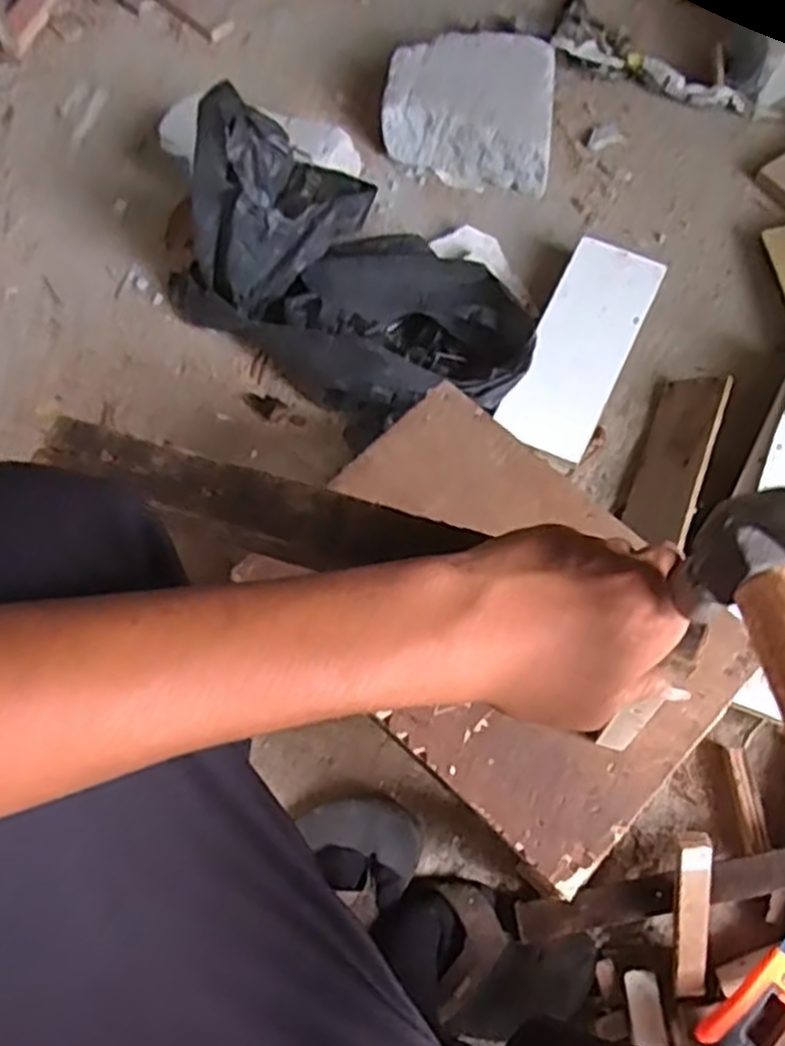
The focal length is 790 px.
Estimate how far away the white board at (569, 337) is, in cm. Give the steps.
Opposite edges: (628, 250), (532, 448)
Real size ≈ 23.5 cm
Size in the image = √((628 - 532)² + (448 - 250)²) = 220 px
Distance = focal length × real size / size in the image = 790 × 23.5 / 220 = 84.4 cm
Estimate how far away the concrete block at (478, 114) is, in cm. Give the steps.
Opposite edges: (380, 114), (552, 114)
Real size ≈ 21.0 cm
Size in the image = 552 - 380 = 172 px
Distance = focal length × real size / size in the image = 790 × 21.0 / 172 = 96.5 cm
